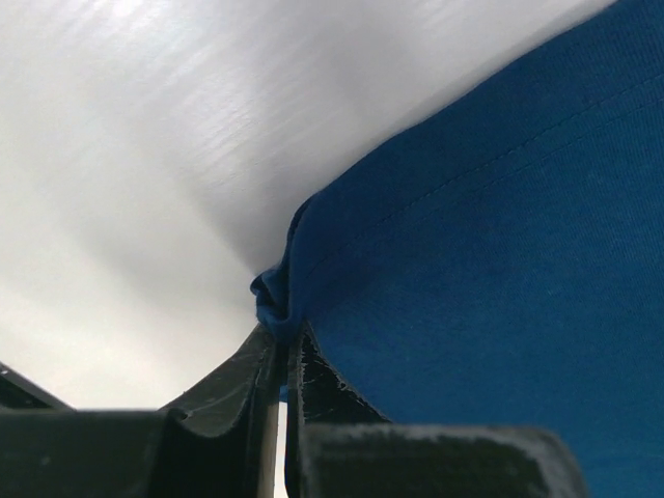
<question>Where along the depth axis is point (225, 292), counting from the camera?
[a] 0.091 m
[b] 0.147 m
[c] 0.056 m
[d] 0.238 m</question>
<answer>b</answer>
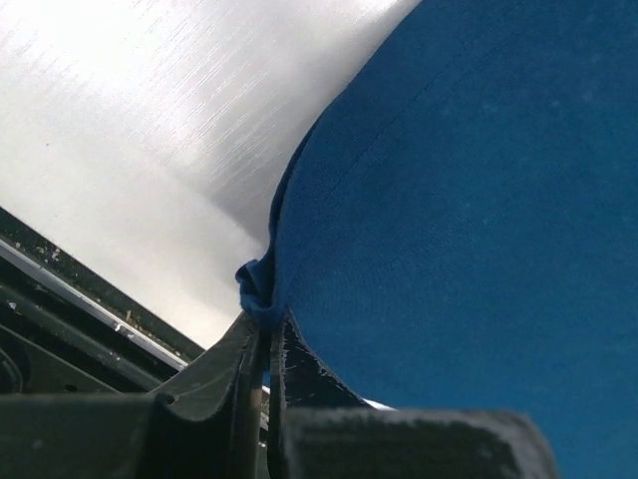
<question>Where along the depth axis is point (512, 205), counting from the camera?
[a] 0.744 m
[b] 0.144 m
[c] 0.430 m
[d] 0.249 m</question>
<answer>b</answer>
